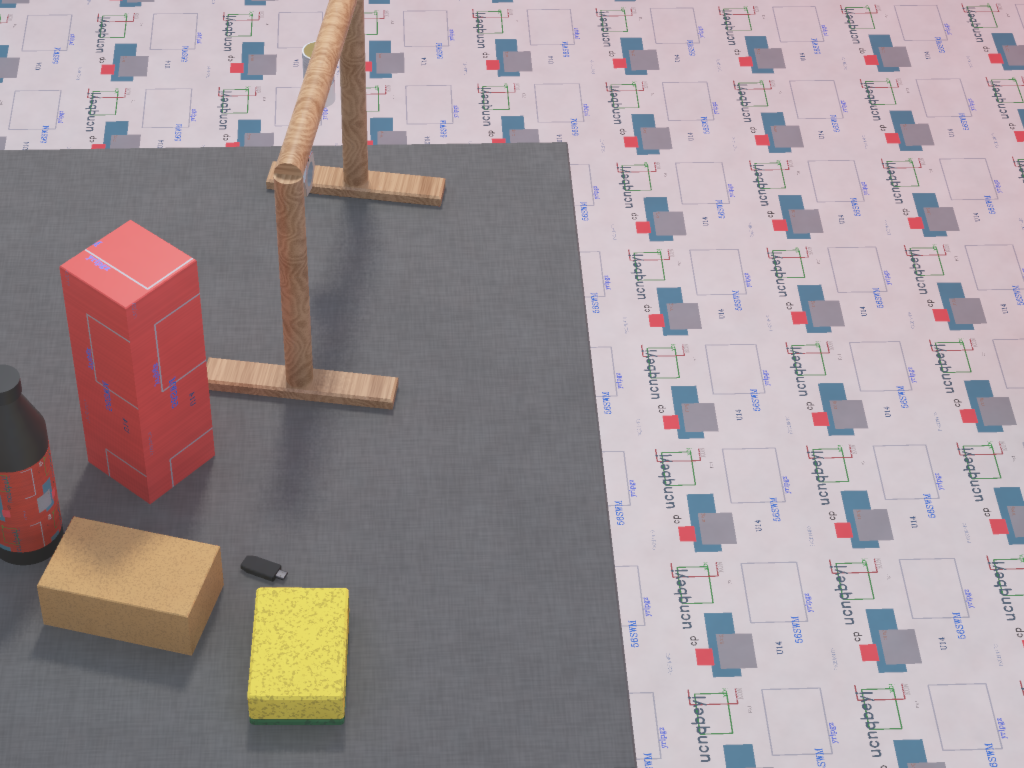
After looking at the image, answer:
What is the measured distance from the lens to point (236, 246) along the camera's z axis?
2.055 meters

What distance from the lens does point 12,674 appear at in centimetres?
170.4

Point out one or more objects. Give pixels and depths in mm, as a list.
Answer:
- box (139,359): 1726 mm
- plug (263,568): 1776 mm

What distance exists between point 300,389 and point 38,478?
26.3 cm

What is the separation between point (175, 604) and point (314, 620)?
4.02 inches

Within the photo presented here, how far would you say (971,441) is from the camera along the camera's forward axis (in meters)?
3.177

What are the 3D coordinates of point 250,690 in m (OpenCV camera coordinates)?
(-0.187, 0.219, 1.658)

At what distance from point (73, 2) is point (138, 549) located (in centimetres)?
231.2

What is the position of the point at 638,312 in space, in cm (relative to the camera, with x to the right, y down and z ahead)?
(18.2, -10.3, 335.0)

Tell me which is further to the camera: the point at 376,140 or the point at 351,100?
the point at 376,140

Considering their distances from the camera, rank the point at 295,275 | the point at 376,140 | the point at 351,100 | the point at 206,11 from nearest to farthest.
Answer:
the point at 295,275
the point at 351,100
the point at 376,140
the point at 206,11

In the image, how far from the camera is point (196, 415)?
182.1 centimetres

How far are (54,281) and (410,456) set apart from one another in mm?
376

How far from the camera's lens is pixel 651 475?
3.116 metres

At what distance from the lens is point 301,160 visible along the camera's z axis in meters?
1.771

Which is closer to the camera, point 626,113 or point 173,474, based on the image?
point 173,474

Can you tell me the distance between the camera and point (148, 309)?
170.6cm

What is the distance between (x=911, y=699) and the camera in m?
2.853
